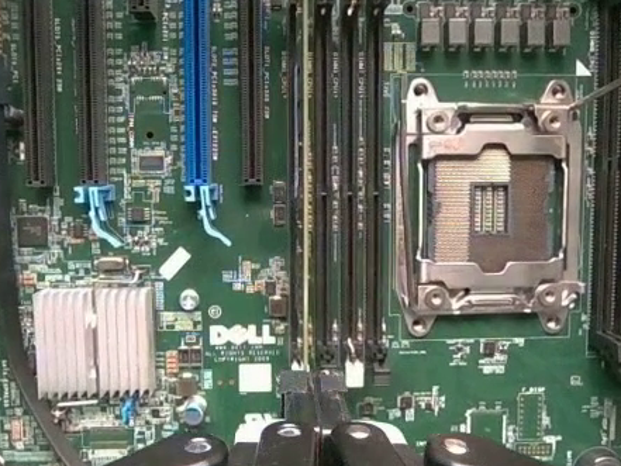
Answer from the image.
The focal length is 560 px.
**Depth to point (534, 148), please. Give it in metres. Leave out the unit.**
0.225

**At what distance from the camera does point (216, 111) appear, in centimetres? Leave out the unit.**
21.7

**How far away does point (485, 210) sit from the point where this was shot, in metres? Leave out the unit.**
0.229

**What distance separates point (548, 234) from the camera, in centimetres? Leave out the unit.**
23.2

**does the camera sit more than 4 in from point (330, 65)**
Yep.

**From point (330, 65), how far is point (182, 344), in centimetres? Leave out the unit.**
12.7

